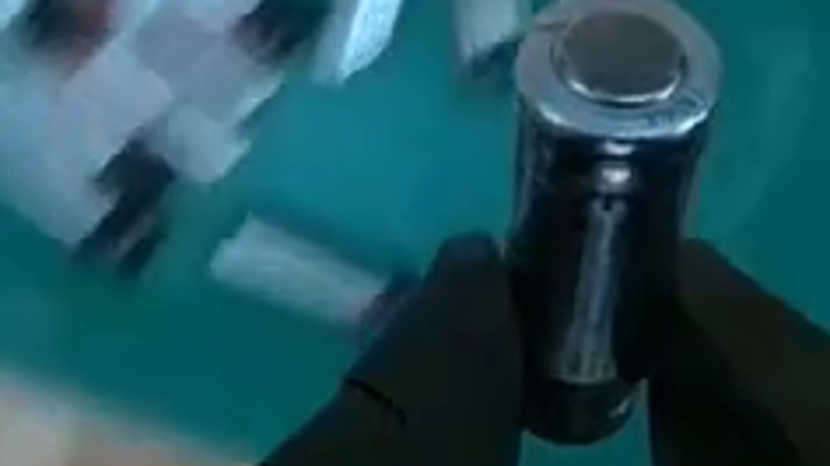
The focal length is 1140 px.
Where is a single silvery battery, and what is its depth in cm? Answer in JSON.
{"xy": [597, 197], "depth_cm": 7.8}
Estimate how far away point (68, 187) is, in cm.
25.0
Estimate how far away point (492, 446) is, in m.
0.067
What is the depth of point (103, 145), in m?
0.249
